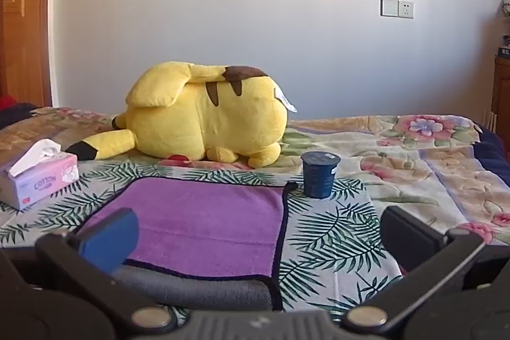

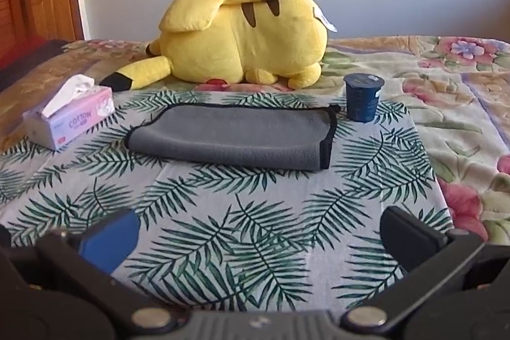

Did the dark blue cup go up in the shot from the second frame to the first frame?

no

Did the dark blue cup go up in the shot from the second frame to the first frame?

no

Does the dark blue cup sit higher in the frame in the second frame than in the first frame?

yes

